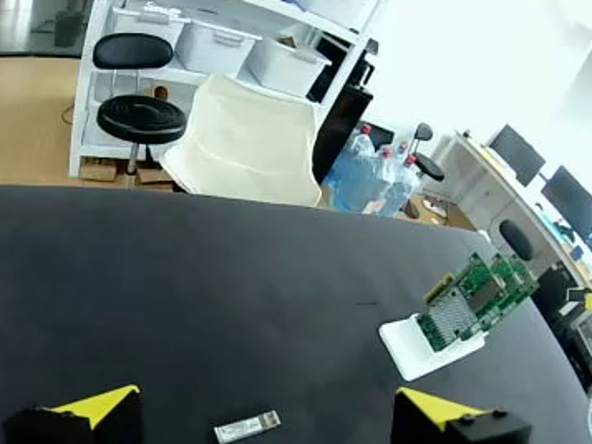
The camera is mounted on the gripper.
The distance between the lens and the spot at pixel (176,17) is 110.3 cm.
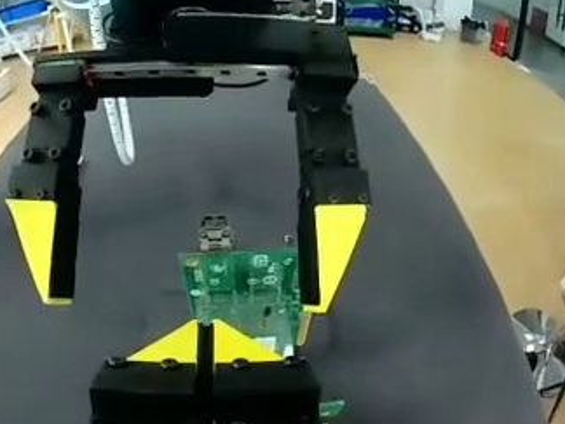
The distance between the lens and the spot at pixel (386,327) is 30.1 cm.
